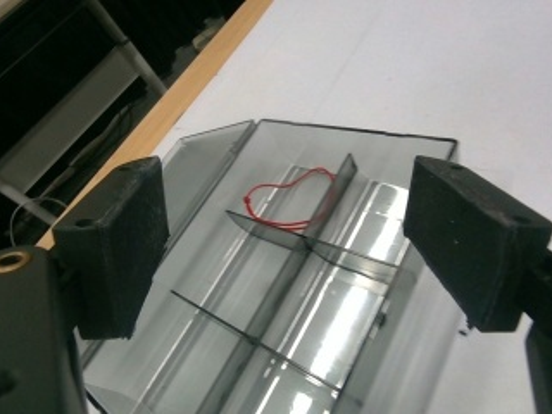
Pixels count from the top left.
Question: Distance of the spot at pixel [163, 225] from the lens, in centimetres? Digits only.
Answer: 10.8

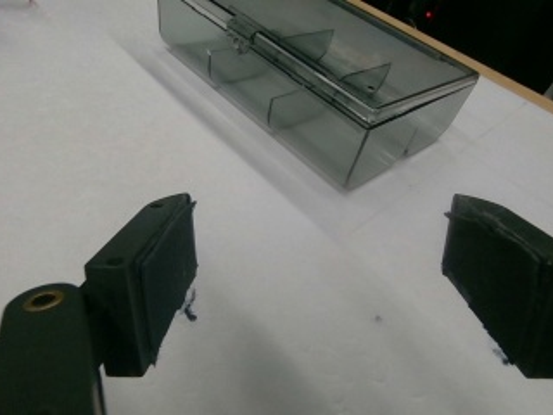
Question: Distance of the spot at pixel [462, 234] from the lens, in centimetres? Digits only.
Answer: 9.2

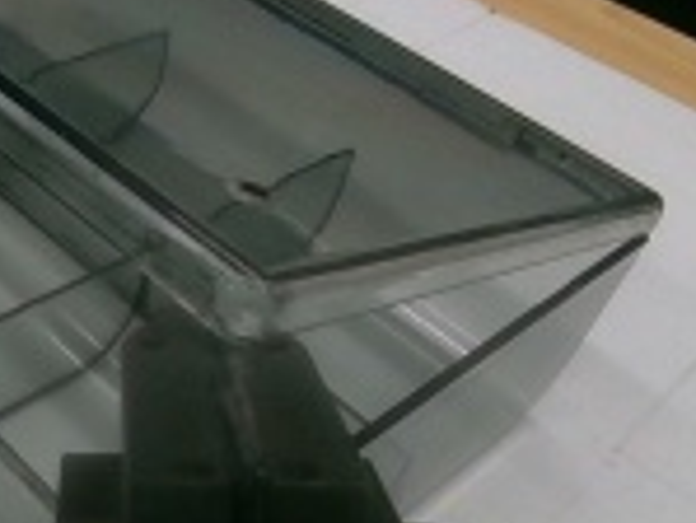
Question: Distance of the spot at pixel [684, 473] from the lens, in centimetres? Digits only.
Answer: 21.8

